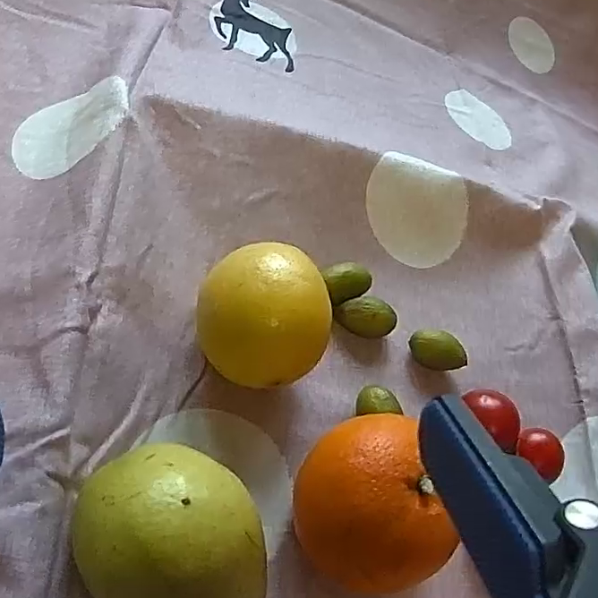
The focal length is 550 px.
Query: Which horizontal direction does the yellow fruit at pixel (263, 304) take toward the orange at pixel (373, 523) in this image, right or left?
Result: right
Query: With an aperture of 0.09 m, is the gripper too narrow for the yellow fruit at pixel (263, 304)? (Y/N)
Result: N.
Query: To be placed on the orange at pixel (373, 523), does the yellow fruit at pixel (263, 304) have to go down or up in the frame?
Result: down
